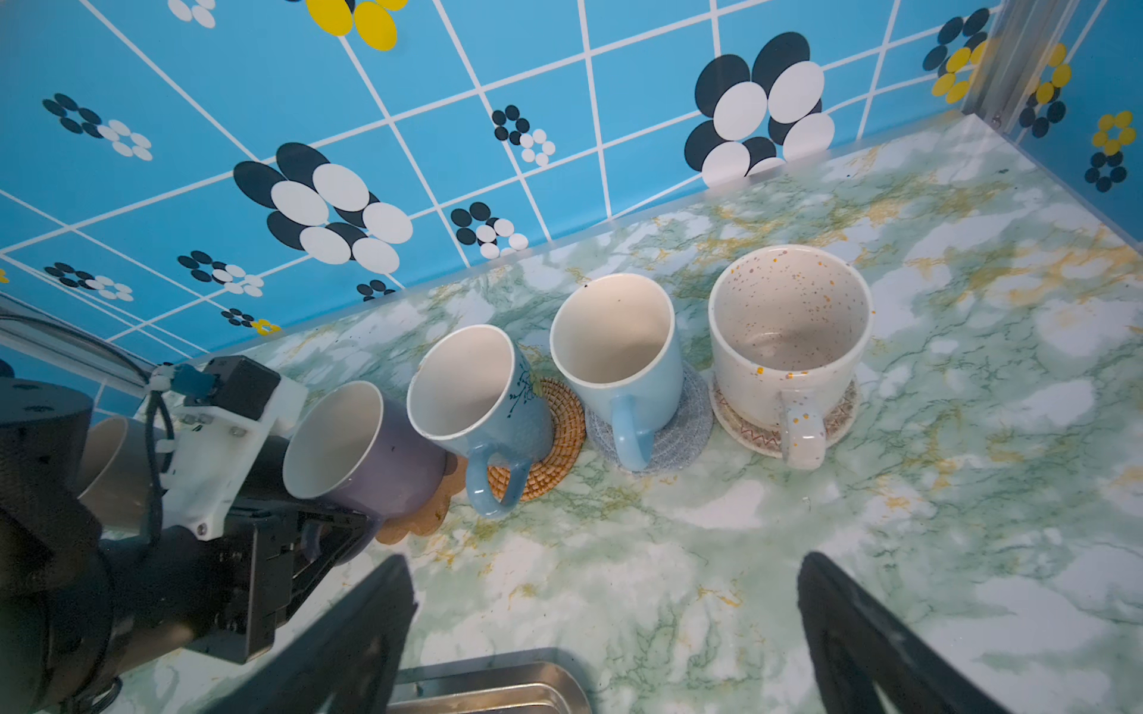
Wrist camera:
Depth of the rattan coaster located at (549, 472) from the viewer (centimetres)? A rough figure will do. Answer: The depth is 33 cm.
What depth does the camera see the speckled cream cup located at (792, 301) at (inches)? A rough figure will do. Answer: Maybe 11 in.
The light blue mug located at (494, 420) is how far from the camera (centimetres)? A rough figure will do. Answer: I'd say 25 cm.
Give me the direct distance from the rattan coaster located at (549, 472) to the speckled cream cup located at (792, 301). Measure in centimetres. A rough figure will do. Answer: Looks like 22 cm.
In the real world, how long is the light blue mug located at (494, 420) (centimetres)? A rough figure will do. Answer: I'd guess 11 cm.
